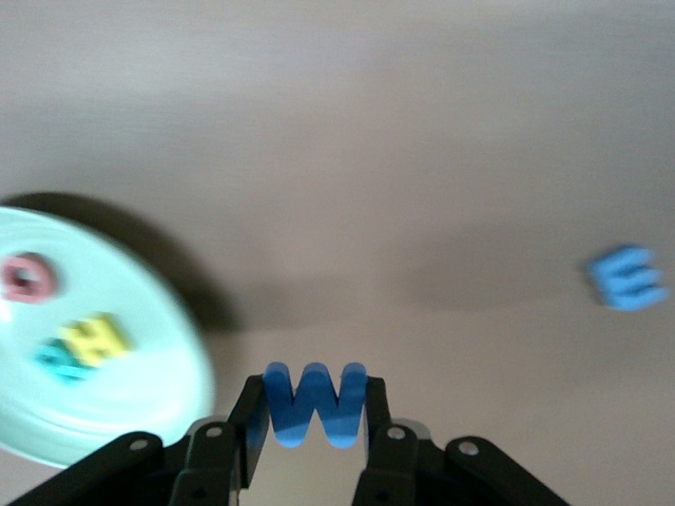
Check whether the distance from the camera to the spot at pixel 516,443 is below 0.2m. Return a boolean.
False
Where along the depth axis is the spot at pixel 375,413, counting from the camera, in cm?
The depth is 13.1cm.
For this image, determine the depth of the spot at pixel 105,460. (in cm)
Looks like 10.1cm.
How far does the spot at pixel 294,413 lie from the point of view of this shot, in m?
Depth: 0.144m.
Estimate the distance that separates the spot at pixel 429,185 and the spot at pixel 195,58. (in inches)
approx 5.1in
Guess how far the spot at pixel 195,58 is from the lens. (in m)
Estimated at 0.191m.
